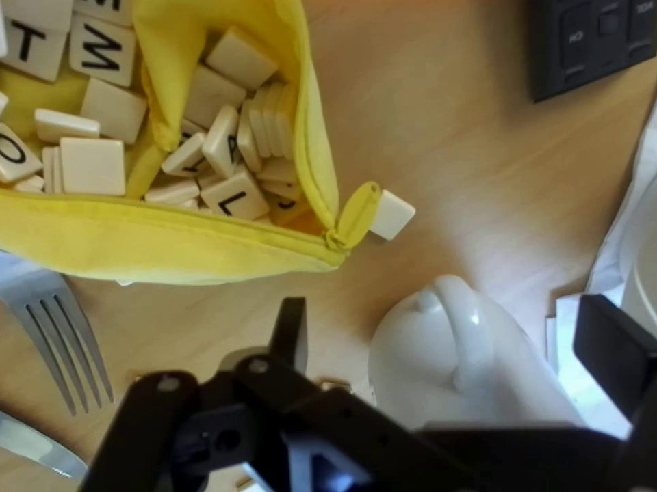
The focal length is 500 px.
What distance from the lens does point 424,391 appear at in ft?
0.687

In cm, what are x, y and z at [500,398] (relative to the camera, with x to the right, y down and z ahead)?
(6.5, 5.7, 18.5)

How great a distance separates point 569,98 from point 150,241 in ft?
0.587

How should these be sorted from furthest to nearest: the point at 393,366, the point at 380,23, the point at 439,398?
the point at 393,366, the point at 439,398, the point at 380,23

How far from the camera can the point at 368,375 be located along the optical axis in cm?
29.1

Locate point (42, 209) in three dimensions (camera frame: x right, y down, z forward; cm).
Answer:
(-8.3, -1.1, 15.0)

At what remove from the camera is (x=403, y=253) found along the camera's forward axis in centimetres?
24.5

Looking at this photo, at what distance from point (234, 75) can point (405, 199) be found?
0.097 meters

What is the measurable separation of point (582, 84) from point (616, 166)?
6.4 cm

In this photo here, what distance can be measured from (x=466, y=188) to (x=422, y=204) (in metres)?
0.022

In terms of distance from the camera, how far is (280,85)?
0.529ft

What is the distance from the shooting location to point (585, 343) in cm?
15.2

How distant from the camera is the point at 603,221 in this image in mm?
257

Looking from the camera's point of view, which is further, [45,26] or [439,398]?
[439,398]

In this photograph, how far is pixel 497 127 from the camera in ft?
0.701

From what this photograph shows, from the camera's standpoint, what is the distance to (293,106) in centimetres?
15.8

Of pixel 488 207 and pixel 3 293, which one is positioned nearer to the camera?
pixel 3 293

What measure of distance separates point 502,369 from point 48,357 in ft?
0.642

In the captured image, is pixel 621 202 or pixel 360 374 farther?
pixel 360 374

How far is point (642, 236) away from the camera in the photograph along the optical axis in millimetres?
247

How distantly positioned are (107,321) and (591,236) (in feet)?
0.807

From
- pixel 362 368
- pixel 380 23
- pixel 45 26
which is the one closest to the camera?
pixel 45 26

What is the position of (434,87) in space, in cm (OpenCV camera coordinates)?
(4.3, -6.3, 19.9)
